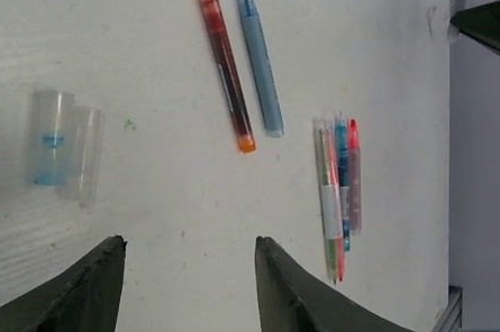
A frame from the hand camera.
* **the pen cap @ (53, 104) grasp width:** 0.5 inches
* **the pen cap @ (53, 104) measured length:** 1.5 inches
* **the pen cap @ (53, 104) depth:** 7.0 inches
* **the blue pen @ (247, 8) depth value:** 10.5 inches
